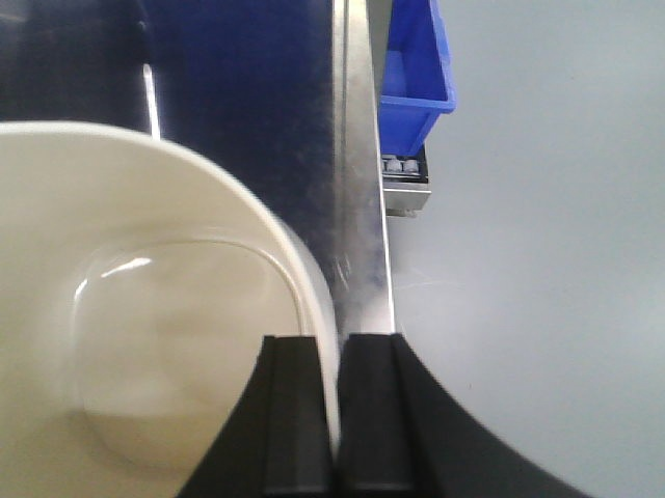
Given the white bin at <156, 311> and pixel <640, 227>, the farther one from the lens is pixel <640, 227>.
The range from the camera to pixel <51, 411> is 17.6 cm.
In this image, the depth of pixel <90, 303> is roughly 18.7 cm.
